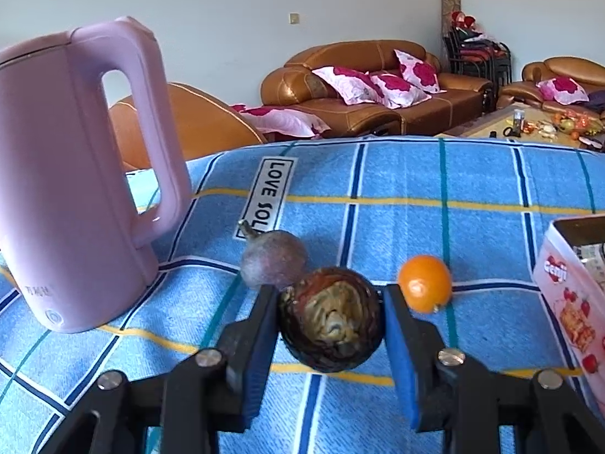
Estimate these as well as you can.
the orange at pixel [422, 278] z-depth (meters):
0.202
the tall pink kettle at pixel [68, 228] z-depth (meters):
0.180
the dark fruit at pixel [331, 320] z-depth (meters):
0.102
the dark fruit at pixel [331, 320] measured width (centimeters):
3.5
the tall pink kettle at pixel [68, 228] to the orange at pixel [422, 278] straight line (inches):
9.4
